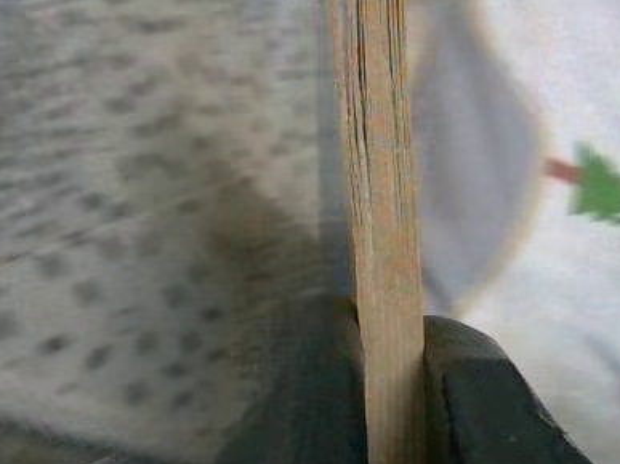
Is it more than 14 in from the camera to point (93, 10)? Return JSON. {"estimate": false}
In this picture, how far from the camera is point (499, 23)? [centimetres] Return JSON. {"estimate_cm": 34.6}
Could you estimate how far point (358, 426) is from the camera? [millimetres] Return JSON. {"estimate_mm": 62}
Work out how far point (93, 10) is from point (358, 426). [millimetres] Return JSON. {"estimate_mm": 166}
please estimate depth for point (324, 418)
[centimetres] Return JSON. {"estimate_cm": 6.2}
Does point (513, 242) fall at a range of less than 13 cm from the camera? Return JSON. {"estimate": false}
